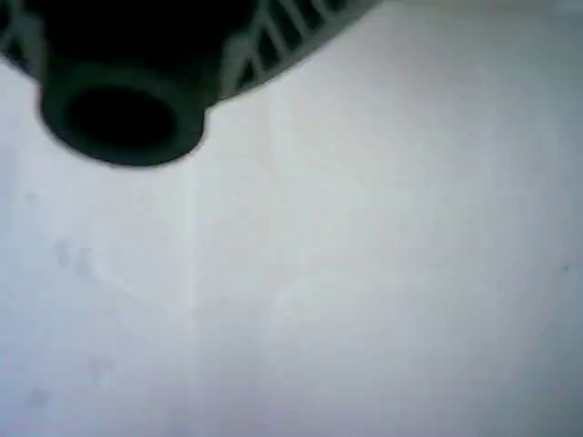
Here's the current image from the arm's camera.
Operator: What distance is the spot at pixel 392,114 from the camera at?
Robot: 0.201 meters.
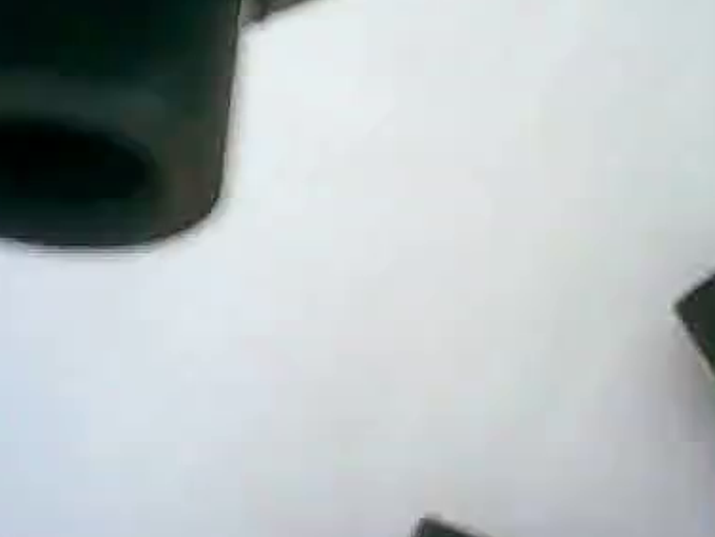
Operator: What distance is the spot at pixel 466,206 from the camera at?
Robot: 0.244 meters.
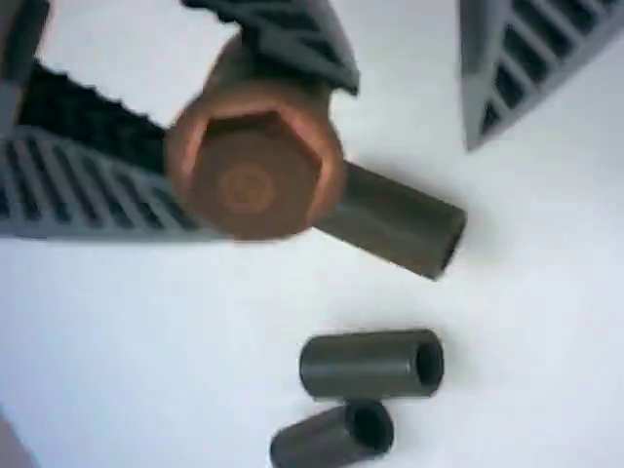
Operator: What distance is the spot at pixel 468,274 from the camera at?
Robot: 0.233 meters.
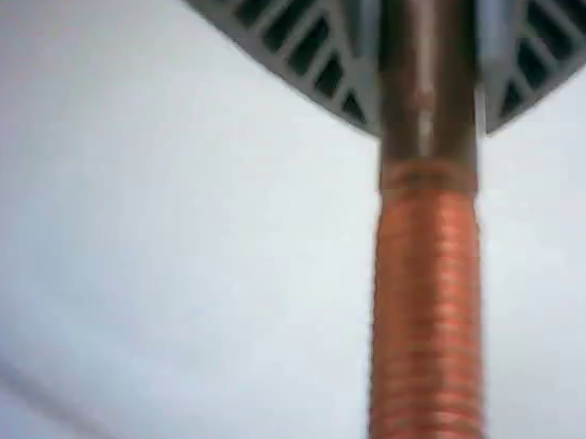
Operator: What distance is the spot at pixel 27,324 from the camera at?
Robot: 0.202 meters.
